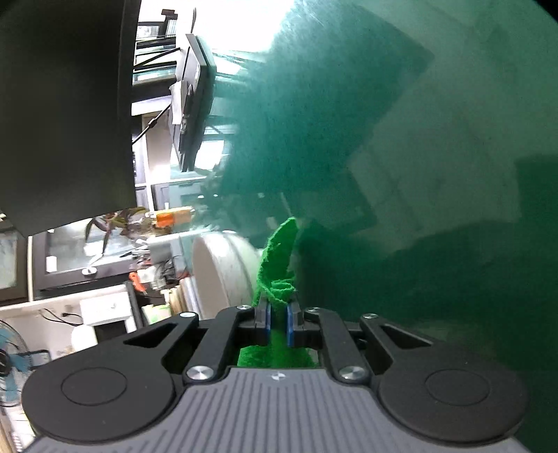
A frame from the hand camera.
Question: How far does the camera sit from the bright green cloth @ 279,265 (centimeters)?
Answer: It's roughly 14.6 cm from the lens.

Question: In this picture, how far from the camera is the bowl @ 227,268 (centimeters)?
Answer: Depth: 17.3 cm.

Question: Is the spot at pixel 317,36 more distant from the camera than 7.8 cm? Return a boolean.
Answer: true

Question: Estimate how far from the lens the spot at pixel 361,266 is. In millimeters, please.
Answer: Looks like 142 mm.

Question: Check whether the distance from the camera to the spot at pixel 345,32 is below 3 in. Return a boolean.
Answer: false

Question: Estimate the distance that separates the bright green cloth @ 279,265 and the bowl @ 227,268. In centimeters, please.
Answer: The distance is about 4.5 cm.

